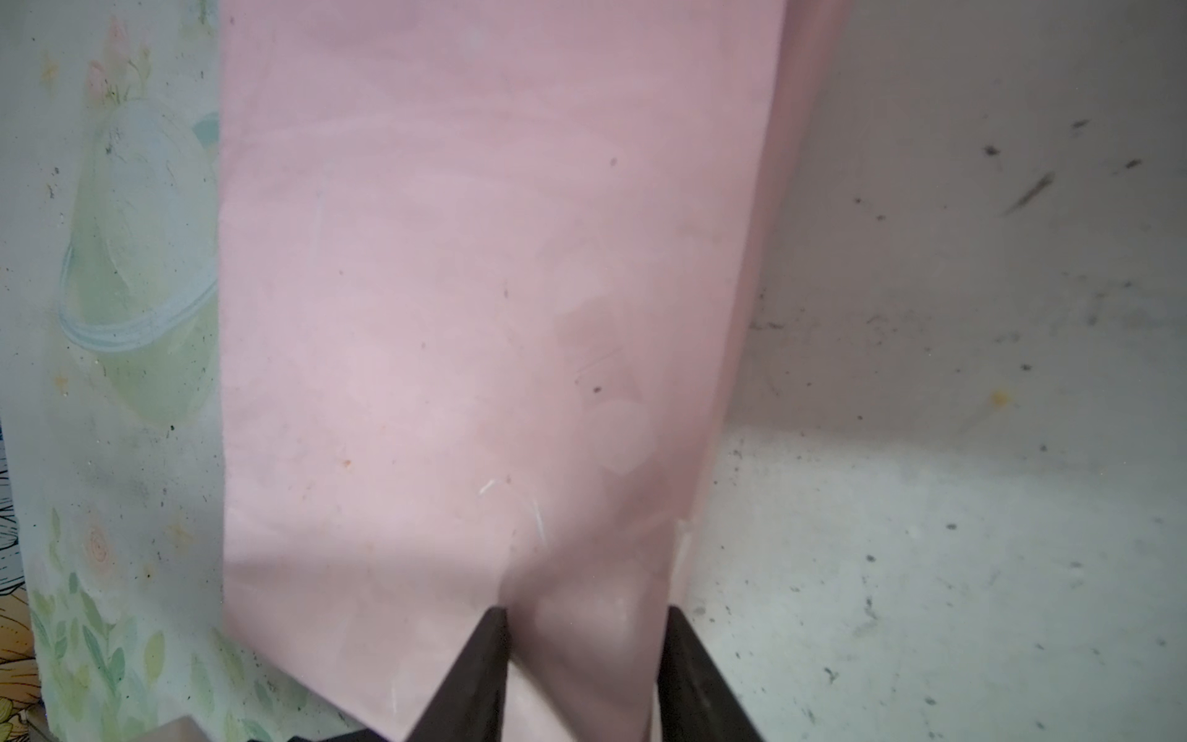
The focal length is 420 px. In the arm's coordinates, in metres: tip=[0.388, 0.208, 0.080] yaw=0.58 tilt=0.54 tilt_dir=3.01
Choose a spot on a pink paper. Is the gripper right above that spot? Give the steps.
Pink paper: pixel (504, 179)
Spot straight below the gripper: (578, 631)
Gap right in the image ≈ -0.009 m
Gap up in the image ≈ 0.088 m
Image right, in the arm's axes = (cos(yaw), sin(yaw)) = (cos(0.58), sin(0.58)) = (0.836, 0.548)
Image up, in the arm's axes = (-sin(yaw), cos(yaw)) = (-0.548, 0.836)
Move = gap right · image right + gap up · image up = -0.009 · (0.836, 0.548) + 0.088 · (-0.548, 0.836) = (-0.056, 0.069) m
New position = tip + move = (0.388, 0.208) + (-0.056, 0.069) = (0.332, 0.277) m
Length of the move = √((-0.056)² + 0.069²) = 0.089 m
Lined up (within 0.02 m)? 0.089 ≥ 0.02, so no
